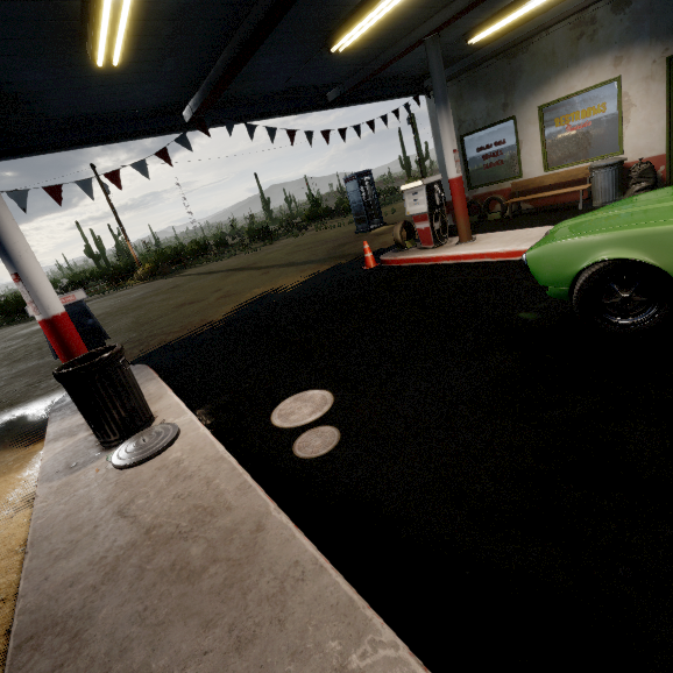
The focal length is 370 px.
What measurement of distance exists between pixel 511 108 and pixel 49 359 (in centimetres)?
1409

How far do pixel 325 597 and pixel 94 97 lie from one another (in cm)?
724

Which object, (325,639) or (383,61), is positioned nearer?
(325,639)

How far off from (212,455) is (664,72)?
34.9 ft

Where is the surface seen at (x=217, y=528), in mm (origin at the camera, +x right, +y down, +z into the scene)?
(-747, 1200, 2340)

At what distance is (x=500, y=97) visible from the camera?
9824mm

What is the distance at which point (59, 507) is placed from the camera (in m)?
3.08

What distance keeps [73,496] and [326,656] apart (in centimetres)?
275

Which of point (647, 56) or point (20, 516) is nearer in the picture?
point (20, 516)

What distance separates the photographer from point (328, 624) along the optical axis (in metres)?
1.61

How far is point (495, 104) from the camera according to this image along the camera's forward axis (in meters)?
9.98

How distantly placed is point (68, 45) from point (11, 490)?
5.02m

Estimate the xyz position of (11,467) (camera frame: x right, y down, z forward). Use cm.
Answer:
(-398, 160, 455)

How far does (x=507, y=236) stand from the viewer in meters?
7.53

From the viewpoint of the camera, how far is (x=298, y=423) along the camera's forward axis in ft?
11.8

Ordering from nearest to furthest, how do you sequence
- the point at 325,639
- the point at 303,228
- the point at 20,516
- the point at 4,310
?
the point at 325,639
the point at 20,516
the point at 4,310
the point at 303,228

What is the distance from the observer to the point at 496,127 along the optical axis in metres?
10.3

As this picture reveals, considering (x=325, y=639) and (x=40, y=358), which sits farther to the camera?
(x=40, y=358)

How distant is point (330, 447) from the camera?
311cm

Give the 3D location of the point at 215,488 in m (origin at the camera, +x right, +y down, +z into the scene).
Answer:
(-0.87, 1.10, 2.71)

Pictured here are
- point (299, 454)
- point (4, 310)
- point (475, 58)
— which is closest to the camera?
point (299, 454)

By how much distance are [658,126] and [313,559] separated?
10527mm

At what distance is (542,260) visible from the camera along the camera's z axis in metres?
3.65
